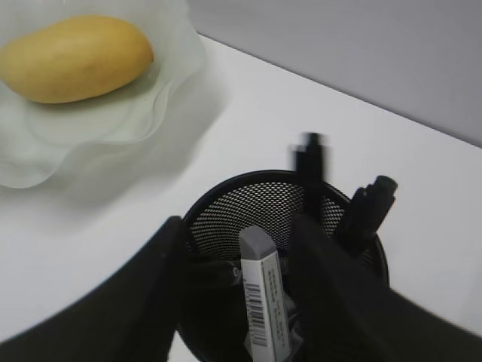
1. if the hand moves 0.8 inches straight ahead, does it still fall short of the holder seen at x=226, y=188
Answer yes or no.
Yes
